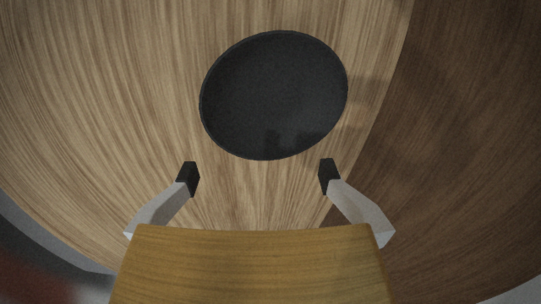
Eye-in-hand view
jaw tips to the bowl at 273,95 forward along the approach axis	12.3 centimetres
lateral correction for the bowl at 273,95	Right
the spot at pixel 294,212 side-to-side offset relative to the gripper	6.9 centimetres to the right
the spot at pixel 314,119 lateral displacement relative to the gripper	6.7 centimetres to the right
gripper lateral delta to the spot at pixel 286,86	2.9 centimetres to the right
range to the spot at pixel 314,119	25.1 centimetres
